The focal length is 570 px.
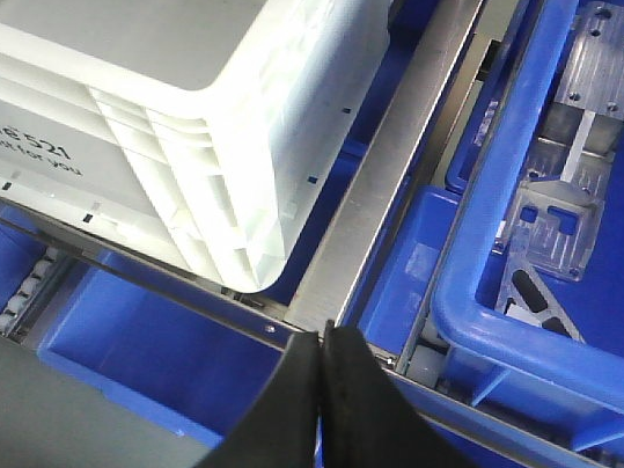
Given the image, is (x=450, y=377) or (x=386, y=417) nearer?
(x=386, y=417)

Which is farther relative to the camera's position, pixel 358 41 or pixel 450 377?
pixel 358 41

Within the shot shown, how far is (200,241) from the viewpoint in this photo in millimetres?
393

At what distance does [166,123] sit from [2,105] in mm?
141

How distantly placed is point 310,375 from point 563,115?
0.43 m

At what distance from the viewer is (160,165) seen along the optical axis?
0.33m

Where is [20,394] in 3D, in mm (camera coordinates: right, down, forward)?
(-552, 304, 1118)

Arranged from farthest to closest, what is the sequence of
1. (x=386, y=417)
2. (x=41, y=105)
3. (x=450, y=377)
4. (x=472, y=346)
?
1. (x=450, y=377)
2. (x=41, y=105)
3. (x=472, y=346)
4. (x=386, y=417)

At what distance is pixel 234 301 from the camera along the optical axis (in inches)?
16.10

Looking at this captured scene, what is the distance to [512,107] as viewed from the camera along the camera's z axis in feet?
1.11

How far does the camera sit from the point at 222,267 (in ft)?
1.32

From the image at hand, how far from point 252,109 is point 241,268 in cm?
14.5

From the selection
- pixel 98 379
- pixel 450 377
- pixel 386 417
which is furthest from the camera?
pixel 98 379

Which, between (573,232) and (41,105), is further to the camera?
(573,232)

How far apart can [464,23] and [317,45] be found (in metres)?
0.21

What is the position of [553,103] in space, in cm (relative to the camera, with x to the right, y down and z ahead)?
(19.3, -10.4, 45.0)

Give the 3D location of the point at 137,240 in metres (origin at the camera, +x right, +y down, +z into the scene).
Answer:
(-0.131, 0.005, 0.436)

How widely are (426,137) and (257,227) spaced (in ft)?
0.60

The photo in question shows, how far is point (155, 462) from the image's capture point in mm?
1072

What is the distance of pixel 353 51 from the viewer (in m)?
0.46

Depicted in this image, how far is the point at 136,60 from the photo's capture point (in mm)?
514

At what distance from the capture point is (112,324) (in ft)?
2.82

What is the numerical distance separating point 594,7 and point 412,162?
0.716ft
